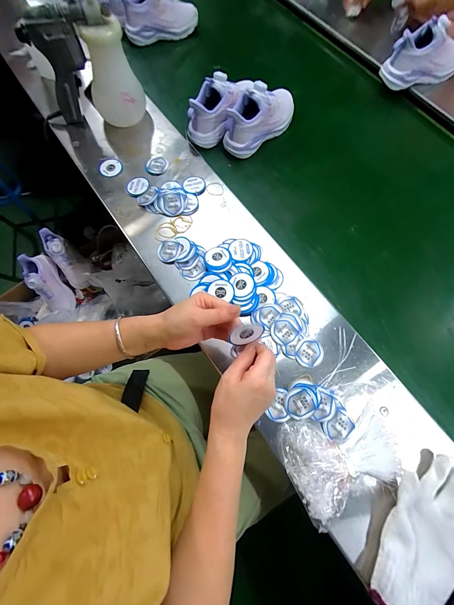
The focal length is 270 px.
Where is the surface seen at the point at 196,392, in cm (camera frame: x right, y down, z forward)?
(-6.4, 18.8, 55.9)

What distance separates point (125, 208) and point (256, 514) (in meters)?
0.628

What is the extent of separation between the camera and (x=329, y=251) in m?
0.554

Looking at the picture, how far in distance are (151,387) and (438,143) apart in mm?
932

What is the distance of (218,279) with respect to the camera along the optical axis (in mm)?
474

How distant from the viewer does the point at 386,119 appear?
29.76 inches

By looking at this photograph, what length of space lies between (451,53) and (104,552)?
42.39 inches

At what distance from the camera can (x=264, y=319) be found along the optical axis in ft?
1.511

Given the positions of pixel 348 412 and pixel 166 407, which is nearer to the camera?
pixel 348 412

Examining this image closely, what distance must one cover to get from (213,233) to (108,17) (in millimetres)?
365

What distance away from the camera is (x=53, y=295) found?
83.0cm

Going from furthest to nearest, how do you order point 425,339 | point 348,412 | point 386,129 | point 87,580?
point 386,129 → point 425,339 → point 348,412 → point 87,580

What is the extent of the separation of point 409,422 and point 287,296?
0.903 feet

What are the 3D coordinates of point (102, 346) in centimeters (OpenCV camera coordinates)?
(-16.5, 5.9, 35.7)

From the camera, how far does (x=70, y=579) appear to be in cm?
19.0

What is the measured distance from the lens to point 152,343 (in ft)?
1.192

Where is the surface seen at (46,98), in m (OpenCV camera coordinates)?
(-0.422, -0.478, 0.627)

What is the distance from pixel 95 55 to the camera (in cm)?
48.0

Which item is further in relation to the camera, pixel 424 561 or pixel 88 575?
pixel 424 561

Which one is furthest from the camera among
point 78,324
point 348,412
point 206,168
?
point 206,168

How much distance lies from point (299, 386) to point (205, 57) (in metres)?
0.844

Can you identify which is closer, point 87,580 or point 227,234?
point 87,580

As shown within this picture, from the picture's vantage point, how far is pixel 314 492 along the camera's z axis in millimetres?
368
